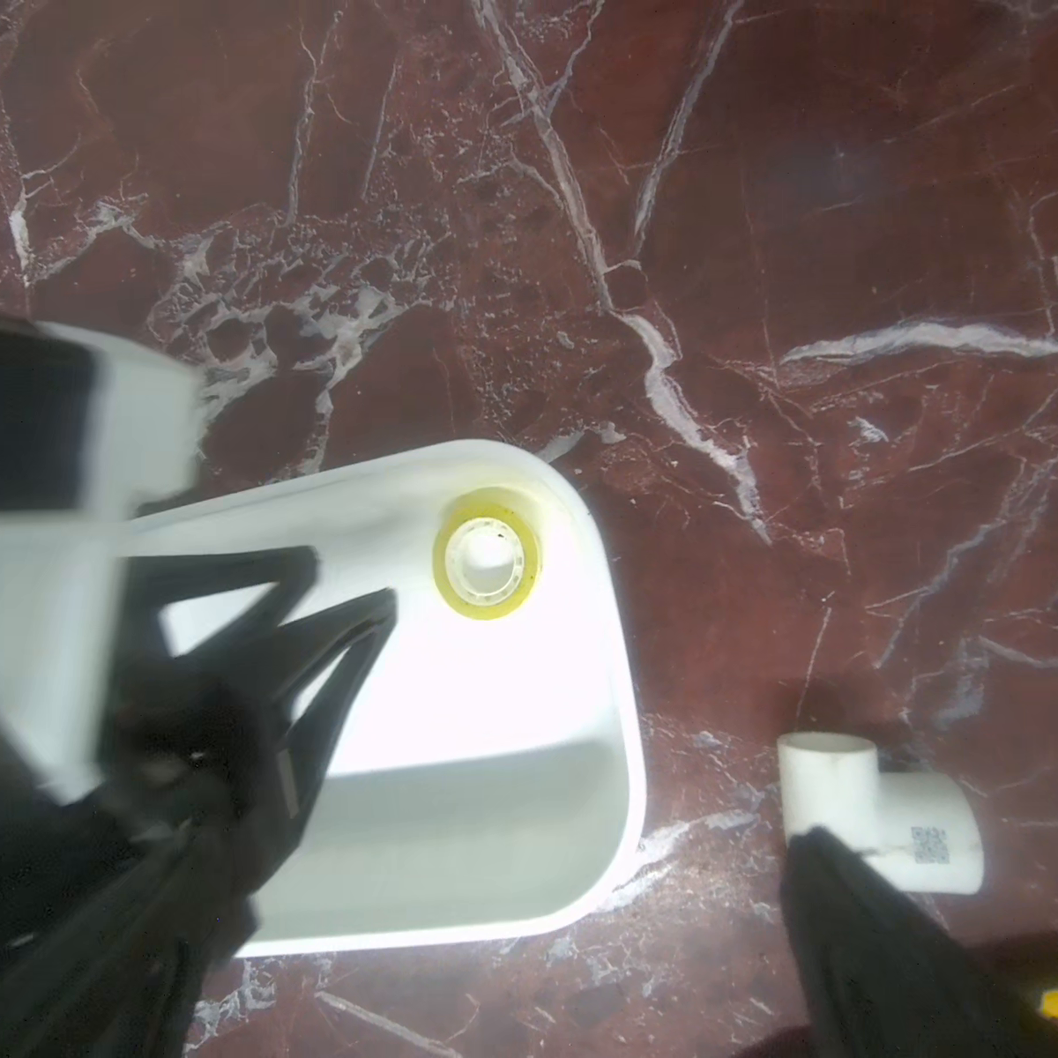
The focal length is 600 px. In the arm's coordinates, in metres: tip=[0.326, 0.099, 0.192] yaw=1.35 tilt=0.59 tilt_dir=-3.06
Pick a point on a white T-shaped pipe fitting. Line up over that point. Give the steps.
White T-shaped pipe fitting: at (875, 816)
Going straight down, the gripper lands at: (579, 682)
Error right in the image ≈ 0.108 m
Error up in the image ≈ -0.036 m
Image right, in the arm's axes = (cos(yaw), sin(yaw)) = (cos(1.35), sin(1.35)) = (0.219, 0.976)
Image up, in the arm's axes = (-sin(yaw), cos(yaw)) = (-0.976, 0.219)
Move = error right · image right + error up · image up = 0.108 · (0.219, 0.976) + (-0.036) · (-0.976, 0.219) = (0.059, 0.098) m
New position = tip + move = (0.326, 0.099) + (0.059, 0.098) = (0.385, 0.197) m
Distance to move = √(0.059² + 0.098²) = 0.114 m
Lined up to begin with (within 0.02 m)? 0.114 ≥ 0.02, so no
